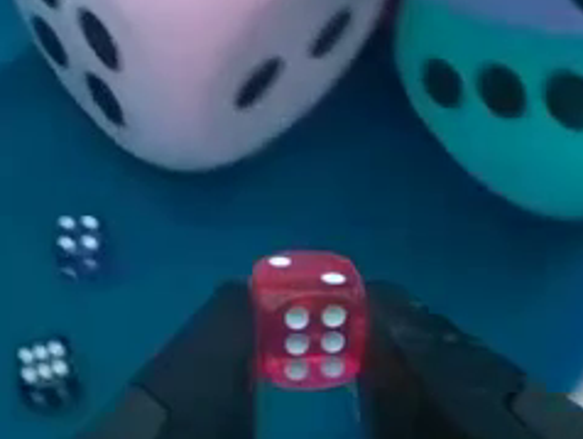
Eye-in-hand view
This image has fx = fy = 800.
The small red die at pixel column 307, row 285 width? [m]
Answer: Maybe 0.013 metres.
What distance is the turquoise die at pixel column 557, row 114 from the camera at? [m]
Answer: Approximately 0.198 metres.
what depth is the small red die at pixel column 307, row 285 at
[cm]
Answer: The small red die at pixel column 307, row 285 sits about 9.7 centimetres away.
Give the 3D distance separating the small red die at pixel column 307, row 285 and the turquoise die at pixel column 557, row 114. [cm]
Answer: My estimate is 12.7 centimetres.
